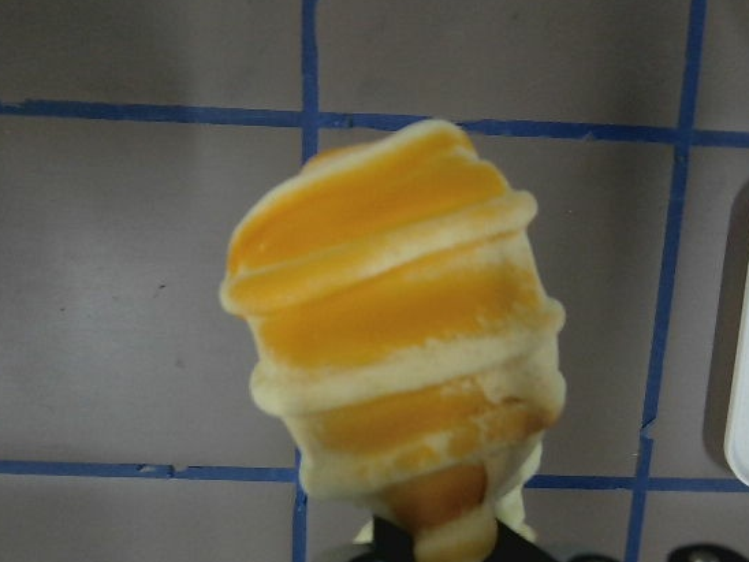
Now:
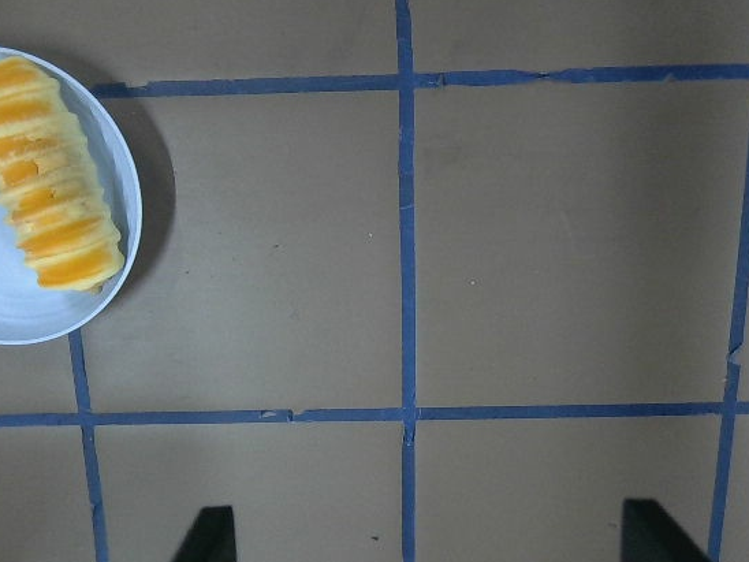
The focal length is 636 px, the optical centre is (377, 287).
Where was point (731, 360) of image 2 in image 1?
[644, 434]
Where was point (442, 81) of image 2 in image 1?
[349, 122]
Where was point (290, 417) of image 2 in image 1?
[171, 473]
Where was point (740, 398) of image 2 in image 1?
[652, 474]
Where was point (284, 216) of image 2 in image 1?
[172, 256]
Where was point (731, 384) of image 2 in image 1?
[643, 459]
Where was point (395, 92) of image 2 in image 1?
[298, 130]
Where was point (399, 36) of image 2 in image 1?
[305, 71]
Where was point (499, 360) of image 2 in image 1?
hidden
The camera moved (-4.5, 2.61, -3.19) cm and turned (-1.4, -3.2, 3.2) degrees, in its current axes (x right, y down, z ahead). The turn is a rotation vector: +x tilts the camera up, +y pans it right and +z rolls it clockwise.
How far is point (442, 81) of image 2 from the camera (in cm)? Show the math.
Same point in image 1: (349, 122)
Lens distortion: small
With the camera's turn undone = (349, 122) rotated by (1.4, 3.2, -3.2) degrees = (375, 106)
Parallax in x = 375 − 442 = -67 px
Pixels from centre = 375 − 377 = -2 px
Depth = (focal length × move right − pixels from centre × move ahead) / parallax = (636 × (-4.5) − (-2) × (-3.19)) / (-67) = (-2862 − 6.38) / (-67) = -2868.38 / (-67) = 42.8 cm
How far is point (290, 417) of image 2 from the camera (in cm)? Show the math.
Same point in image 1: (171, 473)
Lens distortion: small
With the camera's turn undone = (171, 473) rotated by (1.4, 3.2, -3.2) degrees = (221, 463)
Parallax in x = 221 − 290 = -69 px
Pixels from centre = 221 − 377 = -156 px
Depth = (focal length × move right − pixels from centre × move ahead) / parallax = (636 × (-4.5) − (-156) × (-3.19)) / (-69) = (-2862 − 497.64) / (-69) = -3359.64 / (-69) = 48.7 cm
